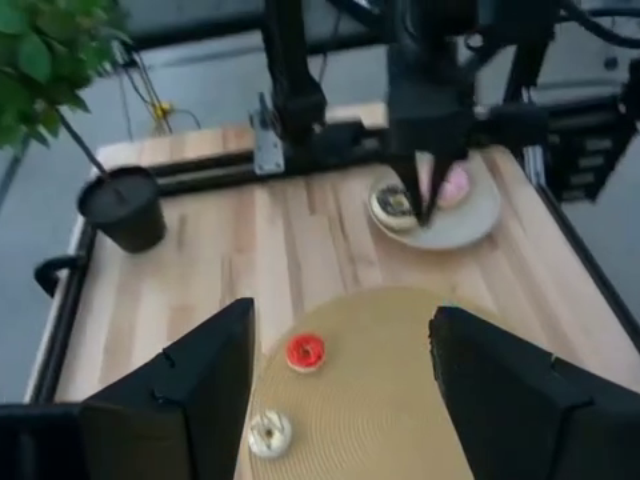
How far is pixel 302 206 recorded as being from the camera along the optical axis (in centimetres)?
72.0

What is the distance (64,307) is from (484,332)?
673 mm

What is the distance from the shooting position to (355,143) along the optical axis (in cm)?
37.6

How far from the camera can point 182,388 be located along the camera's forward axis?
61mm

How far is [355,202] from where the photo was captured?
716mm

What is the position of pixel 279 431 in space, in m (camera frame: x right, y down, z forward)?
(-0.046, 0.214, 0.478)

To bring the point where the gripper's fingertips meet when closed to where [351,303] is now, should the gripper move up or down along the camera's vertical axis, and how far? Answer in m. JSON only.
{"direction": "down", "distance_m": 0.066}

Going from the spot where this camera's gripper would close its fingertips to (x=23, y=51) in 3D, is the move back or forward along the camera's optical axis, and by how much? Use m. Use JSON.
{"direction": "forward", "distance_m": 0.269}

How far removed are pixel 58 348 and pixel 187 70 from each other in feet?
8.679

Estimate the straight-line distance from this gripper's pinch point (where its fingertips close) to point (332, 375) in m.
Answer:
0.443

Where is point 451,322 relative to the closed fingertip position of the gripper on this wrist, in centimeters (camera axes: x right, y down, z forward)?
(2.1, -0.2, -1.6)

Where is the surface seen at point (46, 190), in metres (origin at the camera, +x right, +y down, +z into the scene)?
(-1.406, -0.256, 2.161)

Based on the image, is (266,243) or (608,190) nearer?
(266,243)

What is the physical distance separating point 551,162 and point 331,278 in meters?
0.500

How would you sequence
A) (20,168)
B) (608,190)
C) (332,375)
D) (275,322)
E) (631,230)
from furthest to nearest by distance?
1. (20,168)
2. (608,190)
3. (631,230)
4. (275,322)
5. (332,375)

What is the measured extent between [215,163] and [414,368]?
50.3 cm

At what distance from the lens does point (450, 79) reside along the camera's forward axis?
12.24 inches

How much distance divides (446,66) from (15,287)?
6.629 ft

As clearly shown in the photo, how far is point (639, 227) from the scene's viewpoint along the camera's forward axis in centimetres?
167.5

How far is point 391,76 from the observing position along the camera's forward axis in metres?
0.336

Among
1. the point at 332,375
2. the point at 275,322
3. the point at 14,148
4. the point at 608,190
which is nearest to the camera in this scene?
the point at 14,148

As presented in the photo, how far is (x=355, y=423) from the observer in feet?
1.611

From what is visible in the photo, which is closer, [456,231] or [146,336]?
[146,336]

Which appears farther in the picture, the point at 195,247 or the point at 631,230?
the point at 631,230

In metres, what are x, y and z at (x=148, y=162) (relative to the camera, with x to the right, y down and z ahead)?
(-0.331, -0.150, 0.823)

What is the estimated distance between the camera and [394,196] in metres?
0.666

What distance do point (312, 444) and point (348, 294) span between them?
0.660 feet
